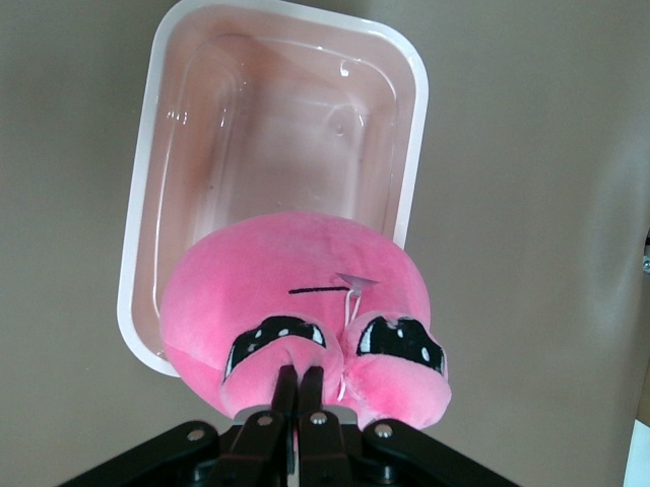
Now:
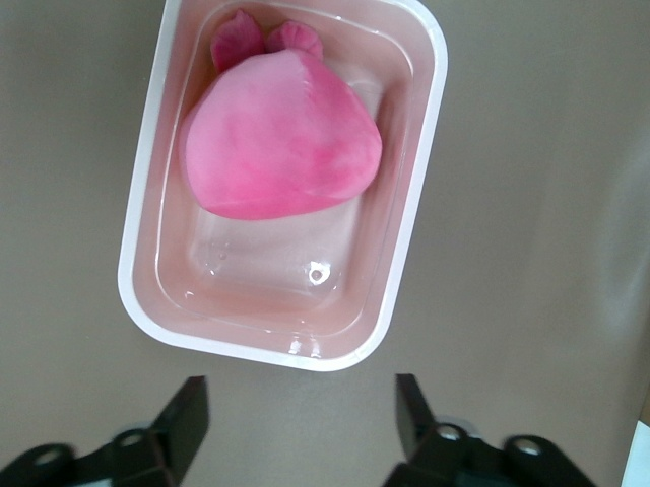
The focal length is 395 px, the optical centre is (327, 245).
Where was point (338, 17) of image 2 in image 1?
[319, 47]
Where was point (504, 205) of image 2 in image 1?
[491, 216]
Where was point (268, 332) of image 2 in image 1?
hidden
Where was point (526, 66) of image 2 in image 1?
[504, 82]
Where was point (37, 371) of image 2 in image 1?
[38, 407]
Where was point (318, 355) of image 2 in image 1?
hidden
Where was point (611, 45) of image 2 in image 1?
[584, 58]
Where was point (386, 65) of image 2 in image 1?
[369, 89]
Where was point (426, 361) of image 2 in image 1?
hidden
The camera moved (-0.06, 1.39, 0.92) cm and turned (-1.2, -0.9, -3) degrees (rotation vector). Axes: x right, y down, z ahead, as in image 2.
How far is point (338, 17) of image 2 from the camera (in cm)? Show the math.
In image 1: (319, 47)
Lens distortion: small
Without the rotation = (319, 47) rotated by (1.2, 0.9, 3) degrees = (336, 37)
Shift in y = 37 − 17 = 20 px
Pixels from centre = 37 − 245 = -208 px
Depth = (focal length × move down − pixels from centre × move ahead) / shift = (395 × 1.39 − (-208) × 0.92) / 20 = (549.05 − (-191.36)) / 20 = 740.41 / 20 = 37.0 cm
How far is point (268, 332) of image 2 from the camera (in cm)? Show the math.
In image 1: hidden, so can't triangulate
Depth by eye ≈ 37.4 cm
